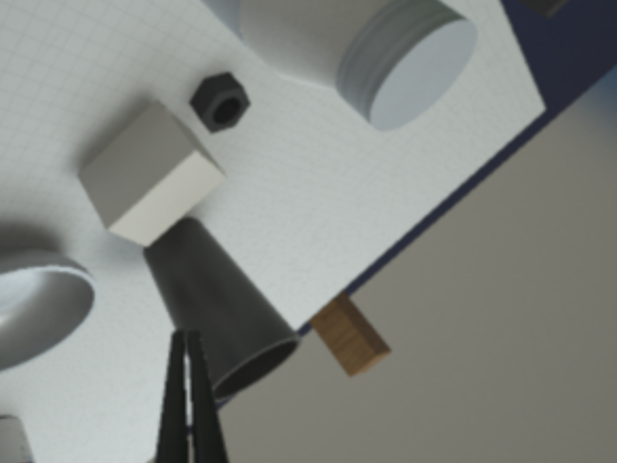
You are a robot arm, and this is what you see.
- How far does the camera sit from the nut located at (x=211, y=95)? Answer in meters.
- I'd say 0.226 meters.
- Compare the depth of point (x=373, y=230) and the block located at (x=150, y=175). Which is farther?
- Point (x=373, y=230) is further away.
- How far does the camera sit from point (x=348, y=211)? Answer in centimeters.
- Estimated at 48.5 centimeters.
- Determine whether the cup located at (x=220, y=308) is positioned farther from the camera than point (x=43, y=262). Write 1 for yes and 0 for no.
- 1
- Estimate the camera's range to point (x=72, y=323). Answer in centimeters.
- I'd estimate 27.3 centimeters.
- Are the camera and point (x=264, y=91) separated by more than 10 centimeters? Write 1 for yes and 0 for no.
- 1
